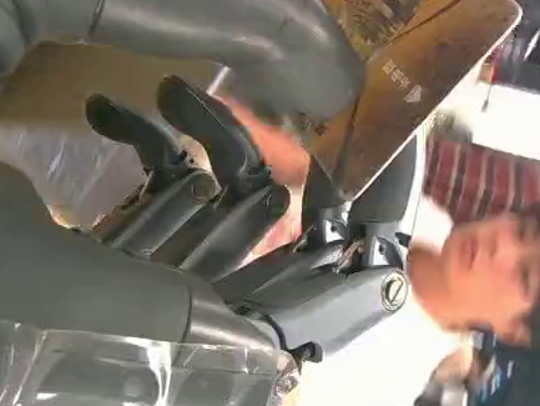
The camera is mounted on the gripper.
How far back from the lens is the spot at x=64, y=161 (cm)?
Around 55.2 cm
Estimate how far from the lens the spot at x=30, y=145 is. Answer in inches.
Around 20.1 in
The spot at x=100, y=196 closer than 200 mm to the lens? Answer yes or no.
No
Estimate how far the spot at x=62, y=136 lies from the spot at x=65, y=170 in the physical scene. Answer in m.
Around 0.036 m
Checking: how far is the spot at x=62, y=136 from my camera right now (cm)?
Around 54.0 cm
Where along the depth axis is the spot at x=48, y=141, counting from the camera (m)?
Around 0.527 m
